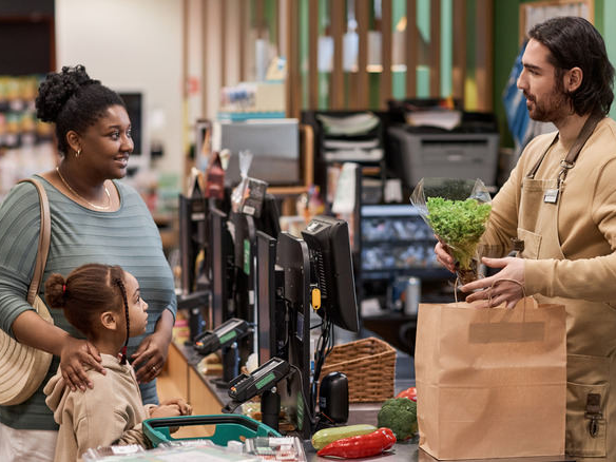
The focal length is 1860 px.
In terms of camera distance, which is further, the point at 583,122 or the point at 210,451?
the point at 583,122

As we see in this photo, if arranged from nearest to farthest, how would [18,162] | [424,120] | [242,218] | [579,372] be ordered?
[579,372], [242,218], [424,120], [18,162]

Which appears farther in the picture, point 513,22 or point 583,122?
point 513,22

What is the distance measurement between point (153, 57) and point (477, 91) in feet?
28.7

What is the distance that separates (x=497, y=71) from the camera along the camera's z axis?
11786 mm

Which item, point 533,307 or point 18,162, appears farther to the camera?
point 18,162

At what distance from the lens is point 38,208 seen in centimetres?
482

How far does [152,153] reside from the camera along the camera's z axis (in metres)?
20.0

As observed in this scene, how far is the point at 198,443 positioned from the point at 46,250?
1090mm

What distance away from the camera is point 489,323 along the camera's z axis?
4.11 meters

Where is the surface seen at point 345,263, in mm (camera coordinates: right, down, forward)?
(100, 86, 4947)

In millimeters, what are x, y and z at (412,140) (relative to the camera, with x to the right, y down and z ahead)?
(579, -497, 10230)

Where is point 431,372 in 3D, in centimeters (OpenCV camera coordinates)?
(28, 32, 418)

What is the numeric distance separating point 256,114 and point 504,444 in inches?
225

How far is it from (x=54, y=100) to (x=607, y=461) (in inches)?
72.2

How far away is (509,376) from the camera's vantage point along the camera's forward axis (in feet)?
13.8

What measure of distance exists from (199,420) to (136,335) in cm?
56

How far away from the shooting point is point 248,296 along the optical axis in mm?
6658

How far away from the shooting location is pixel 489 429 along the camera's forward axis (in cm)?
422

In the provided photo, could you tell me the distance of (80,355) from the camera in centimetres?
445

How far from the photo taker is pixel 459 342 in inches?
162

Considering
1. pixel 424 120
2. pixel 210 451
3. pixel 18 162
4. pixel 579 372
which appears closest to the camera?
pixel 210 451

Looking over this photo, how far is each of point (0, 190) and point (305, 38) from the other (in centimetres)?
339
